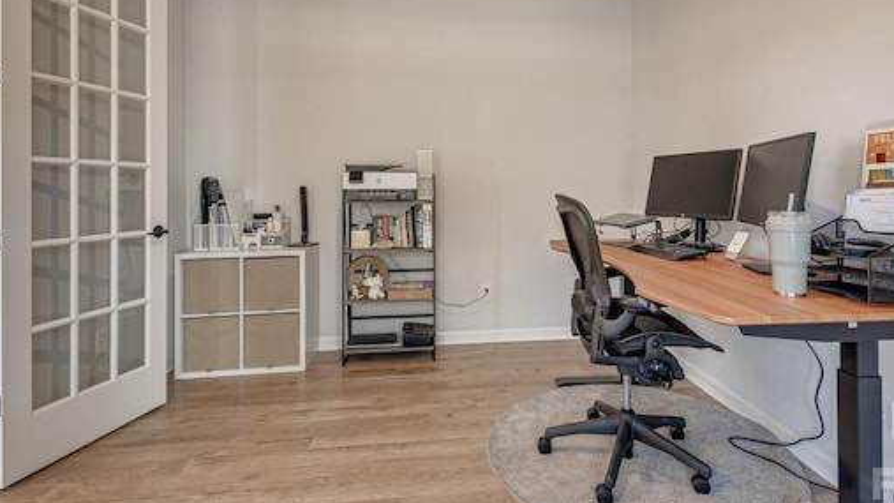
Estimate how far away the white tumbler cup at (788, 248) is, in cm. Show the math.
Edge pixels: (787, 209), (792, 298)
Real size ≈ 23.0 cm
Size in the image = √((792 - 787)² + (298 - 209)²) = 89 px
Focal length ≈ 450 px
Depth = focal length · real size / size in the image = 450 · 23.0 / 89 = 116.3 cm
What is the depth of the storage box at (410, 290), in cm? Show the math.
Edge pixels: (386, 291), (434, 290)
Real size ≈ 30.9 cm
Size in the image = √((434 - 386)² + (291 - 290)²) = 48 px
Depth = focal length · real size / size in the image = 450 · 30.9 / 48 = 289.7 cm
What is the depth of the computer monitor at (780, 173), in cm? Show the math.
Edge pixels: (761, 142), (761, 226)
Real size ≈ 31.5 cm
Size in the image = 226 - 142 = 84 px
Depth = focal length · real size / size in the image = 450 · 31.5 / 84 = 168.8 cm
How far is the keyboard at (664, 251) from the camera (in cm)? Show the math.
Edge pixels: (631, 247), (705, 255)
Real size ≈ 32.5 cm
Size in the image = √((705 - 631)² + (255 - 247)²) = 74 px
Depth = focal length · real size / size in the image = 450 · 32.5 / 74 = 197.6 cm
